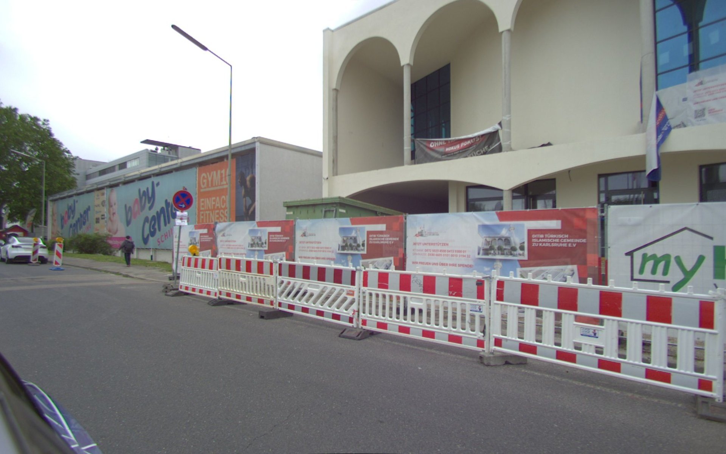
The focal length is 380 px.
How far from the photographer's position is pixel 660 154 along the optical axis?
10563mm

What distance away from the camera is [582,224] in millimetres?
5636

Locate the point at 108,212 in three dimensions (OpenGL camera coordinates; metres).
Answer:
(-25.82, 1.30, -39.08)

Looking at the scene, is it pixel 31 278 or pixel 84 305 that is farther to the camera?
pixel 31 278

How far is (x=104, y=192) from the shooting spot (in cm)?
3999

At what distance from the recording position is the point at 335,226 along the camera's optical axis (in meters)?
9.08

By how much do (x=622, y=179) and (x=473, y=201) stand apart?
526 centimetres

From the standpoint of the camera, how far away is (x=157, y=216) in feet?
104

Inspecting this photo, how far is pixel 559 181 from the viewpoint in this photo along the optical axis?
50.6 ft

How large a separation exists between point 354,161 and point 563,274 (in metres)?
15.4

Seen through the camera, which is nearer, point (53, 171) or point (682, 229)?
point (682, 229)

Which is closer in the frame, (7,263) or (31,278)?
(31,278)

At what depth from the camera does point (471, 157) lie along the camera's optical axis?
14328 millimetres

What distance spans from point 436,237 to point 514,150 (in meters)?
7.77

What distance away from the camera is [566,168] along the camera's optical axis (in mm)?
12403

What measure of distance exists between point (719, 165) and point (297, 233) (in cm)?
1431

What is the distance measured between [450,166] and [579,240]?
9549 millimetres

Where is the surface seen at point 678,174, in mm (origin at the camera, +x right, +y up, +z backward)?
(10023, 1565, -11786)

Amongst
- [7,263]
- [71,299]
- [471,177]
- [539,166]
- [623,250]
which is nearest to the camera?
[623,250]

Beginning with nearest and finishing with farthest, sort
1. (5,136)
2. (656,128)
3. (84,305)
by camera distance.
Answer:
(84,305) < (656,128) < (5,136)

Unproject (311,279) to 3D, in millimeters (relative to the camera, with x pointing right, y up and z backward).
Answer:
(-828, -934, -6812)

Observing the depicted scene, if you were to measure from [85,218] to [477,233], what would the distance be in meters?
50.5

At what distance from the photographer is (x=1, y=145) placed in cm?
5122
